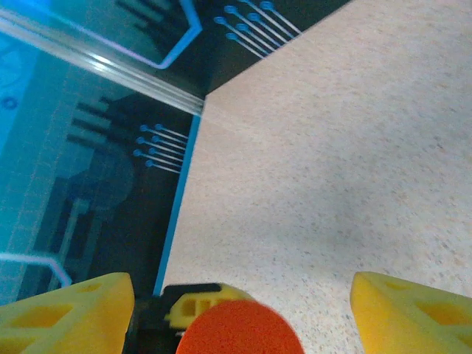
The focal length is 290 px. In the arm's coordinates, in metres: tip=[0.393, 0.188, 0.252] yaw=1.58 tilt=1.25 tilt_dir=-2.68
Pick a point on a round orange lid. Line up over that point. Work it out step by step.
Round orange lid: at (241, 326)
Going straight down, the gripper lands: right of the picture
Gap right in the picture ≈ -0.021 m
Gap up in the picture ≈ -0.010 m
Picture right, in the arm's axes = (cos(yaw), sin(yaw)) = (cos(1.58), sin(1.58)) = (-0.009, 1.000)
Picture up, in the arm's axes = (-sin(yaw), cos(yaw)) = (-1.000, -0.009)
Move = gap right × picture right + gap up × picture up = -0.021 × (-0.009, 1.000) + (-0.010) × (-1.000, -0.009) = (0.010, -0.021) m
Goal = tip + move = (0.393, 0.188) + (0.010, -0.021) = (0.403, 0.167) m
Length of the move = √(0.010² + (-0.021)²) = 0.023 m
Lined up already (within 0.02 m)? 0.023 ≥ 0.02, so no
